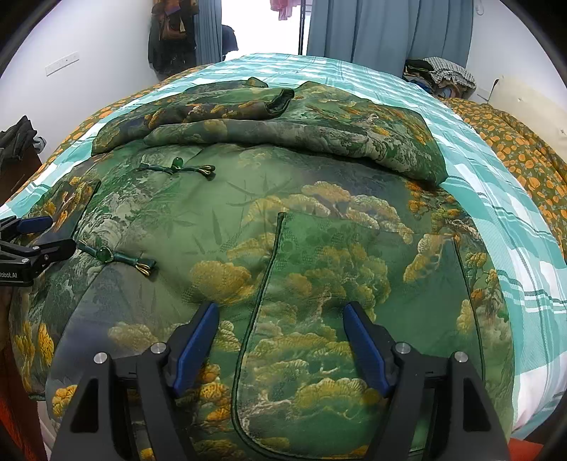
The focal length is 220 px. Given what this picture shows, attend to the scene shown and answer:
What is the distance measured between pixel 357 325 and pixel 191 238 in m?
0.096

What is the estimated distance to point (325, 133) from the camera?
0.186 metres

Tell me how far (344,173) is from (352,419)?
0.168 m

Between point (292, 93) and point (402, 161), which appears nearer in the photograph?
point (402, 161)

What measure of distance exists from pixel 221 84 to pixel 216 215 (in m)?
0.420

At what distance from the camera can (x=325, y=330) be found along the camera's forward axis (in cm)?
9.5

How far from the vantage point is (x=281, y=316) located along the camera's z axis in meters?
0.097

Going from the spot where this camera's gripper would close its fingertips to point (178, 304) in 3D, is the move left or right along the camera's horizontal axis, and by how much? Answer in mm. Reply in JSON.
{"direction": "left", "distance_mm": 50}

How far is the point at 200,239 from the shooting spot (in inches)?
4.56

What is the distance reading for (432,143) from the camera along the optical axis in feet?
0.706

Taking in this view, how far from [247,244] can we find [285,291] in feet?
0.109

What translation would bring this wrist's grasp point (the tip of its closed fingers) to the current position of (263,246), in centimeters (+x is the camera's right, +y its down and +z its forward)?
(-1.0, -3.6, -1.2)

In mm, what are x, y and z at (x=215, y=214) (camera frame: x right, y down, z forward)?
(-38, -19, 128)

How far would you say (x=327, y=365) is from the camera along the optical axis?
0.273ft

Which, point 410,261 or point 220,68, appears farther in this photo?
point 220,68

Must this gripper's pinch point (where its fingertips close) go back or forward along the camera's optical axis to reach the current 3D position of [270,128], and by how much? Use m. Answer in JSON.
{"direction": "forward", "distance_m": 0.060}

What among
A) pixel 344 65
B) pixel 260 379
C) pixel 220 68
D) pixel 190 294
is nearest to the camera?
pixel 260 379

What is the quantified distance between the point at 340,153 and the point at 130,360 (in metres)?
0.213

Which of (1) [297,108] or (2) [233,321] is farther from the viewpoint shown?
(1) [297,108]

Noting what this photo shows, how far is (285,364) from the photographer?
0.084 metres

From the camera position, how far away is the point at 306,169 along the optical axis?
164 millimetres

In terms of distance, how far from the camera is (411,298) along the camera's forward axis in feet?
0.340

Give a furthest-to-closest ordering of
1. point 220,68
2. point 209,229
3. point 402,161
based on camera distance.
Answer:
point 220,68, point 402,161, point 209,229

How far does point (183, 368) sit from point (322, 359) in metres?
0.057

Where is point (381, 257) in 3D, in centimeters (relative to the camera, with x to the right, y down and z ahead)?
(5.9, 0.7, 11.6)

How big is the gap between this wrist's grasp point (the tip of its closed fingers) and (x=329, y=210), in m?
0.067

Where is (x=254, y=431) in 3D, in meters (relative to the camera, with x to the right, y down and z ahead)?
(-0.010, 0.074, 0.063)
